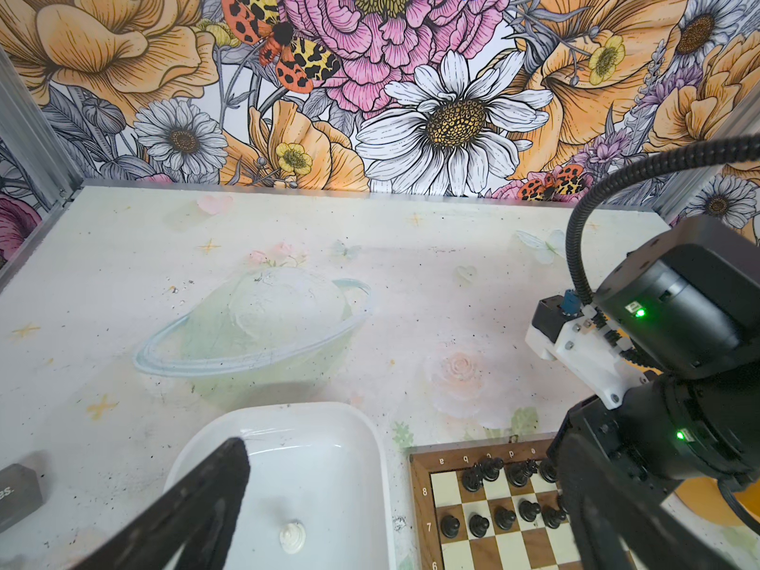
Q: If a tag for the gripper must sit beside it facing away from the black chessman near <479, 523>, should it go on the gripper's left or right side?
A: Left.
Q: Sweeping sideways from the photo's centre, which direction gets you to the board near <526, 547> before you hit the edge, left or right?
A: Right.
